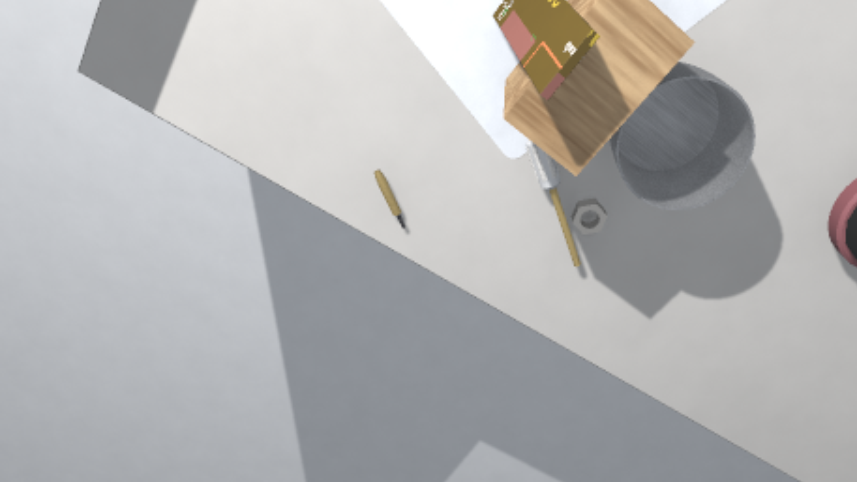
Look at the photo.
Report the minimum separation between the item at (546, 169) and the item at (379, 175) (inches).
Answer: roughly 4.7 inches
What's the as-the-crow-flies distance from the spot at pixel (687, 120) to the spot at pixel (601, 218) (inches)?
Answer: roughly 4.0 inches
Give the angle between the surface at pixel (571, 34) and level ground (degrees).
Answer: roughly 75 degrees
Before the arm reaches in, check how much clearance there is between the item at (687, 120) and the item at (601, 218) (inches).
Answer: roughly 1.5 inches
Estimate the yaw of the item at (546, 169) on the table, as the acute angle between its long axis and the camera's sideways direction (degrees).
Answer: roughly 68 degrees
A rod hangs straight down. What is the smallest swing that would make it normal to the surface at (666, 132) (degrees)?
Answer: roughly 0 degrees
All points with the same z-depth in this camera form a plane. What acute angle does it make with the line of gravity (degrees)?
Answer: roughly 64 degrees
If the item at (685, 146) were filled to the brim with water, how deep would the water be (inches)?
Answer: roughly 2.9 inches
